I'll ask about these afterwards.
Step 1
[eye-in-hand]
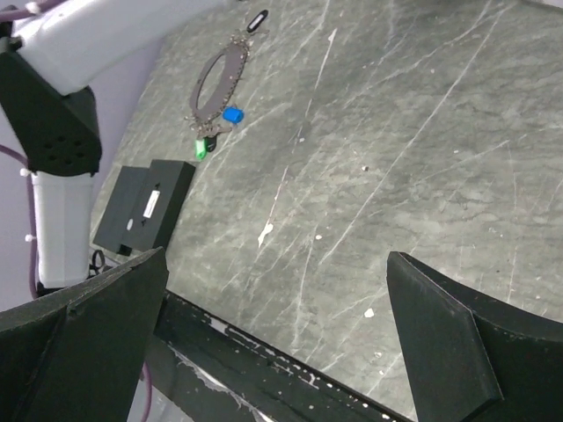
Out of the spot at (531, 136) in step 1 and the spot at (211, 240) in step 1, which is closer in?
the spot at (531, 136) in step 1
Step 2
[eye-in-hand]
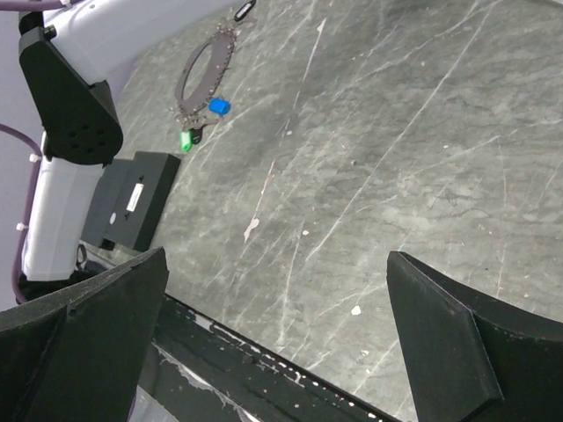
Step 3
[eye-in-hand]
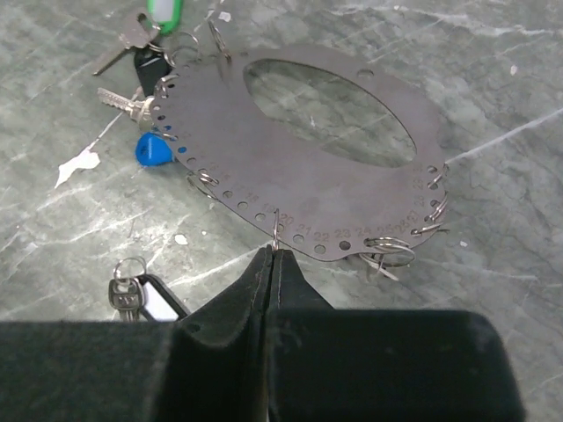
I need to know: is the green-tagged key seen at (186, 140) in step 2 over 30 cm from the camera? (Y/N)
Y
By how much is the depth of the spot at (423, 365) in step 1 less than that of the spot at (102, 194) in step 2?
58.1 cm
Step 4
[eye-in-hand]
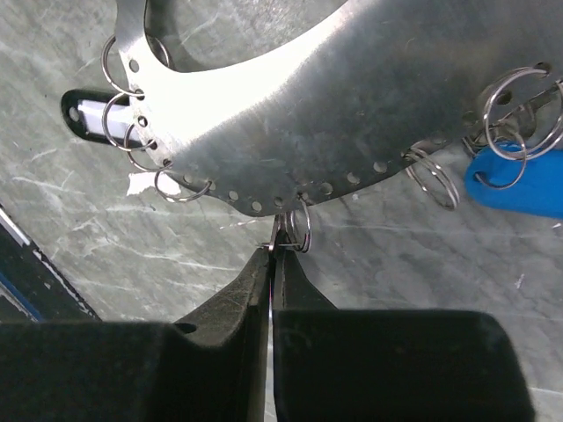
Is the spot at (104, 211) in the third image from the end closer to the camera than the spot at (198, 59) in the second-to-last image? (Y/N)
N
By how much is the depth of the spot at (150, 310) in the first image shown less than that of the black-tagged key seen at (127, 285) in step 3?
11.0 cm
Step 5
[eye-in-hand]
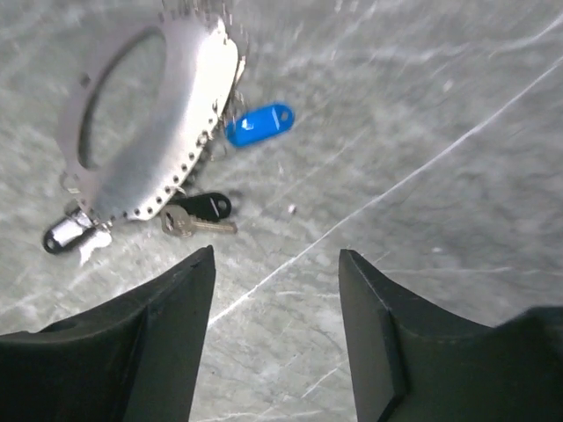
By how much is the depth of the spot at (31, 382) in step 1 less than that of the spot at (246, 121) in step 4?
5.9 cm
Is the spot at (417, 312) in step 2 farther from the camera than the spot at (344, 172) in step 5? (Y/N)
N
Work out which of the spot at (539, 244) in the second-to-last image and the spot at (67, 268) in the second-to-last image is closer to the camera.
the spot at (539, 244) in the second-to-last image
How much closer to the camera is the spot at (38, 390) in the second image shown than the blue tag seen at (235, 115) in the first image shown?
53.3 cm
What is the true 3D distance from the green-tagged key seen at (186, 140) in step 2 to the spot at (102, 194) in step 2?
20.0 cm
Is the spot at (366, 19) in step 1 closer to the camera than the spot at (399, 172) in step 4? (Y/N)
N
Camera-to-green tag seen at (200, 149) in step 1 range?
64.0 cm
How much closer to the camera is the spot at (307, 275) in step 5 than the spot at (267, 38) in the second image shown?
32.9 cm
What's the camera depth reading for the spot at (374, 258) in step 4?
14.8 cm
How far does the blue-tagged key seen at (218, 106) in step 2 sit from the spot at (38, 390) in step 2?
56.0 cm
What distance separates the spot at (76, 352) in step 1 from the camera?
8.7 cm
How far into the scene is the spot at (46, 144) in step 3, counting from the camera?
25.0 cm
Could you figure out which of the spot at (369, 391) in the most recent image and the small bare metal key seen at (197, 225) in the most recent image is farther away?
the small bare metal key seen at (197, 225) in the most recent image
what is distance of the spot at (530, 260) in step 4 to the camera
12.4 cm
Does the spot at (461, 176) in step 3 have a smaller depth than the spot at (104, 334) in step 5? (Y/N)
N
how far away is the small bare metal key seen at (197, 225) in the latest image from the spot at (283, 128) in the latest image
9.1 cm
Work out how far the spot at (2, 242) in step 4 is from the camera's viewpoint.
25.3 cm
